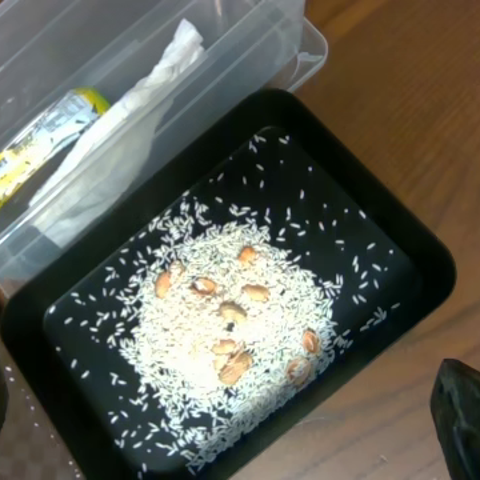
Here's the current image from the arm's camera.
distance, fingertips to the black tray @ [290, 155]: 26 centimeters.
measured fingertip distance to the white napkin @ [98, 187]: 23 centimeters.
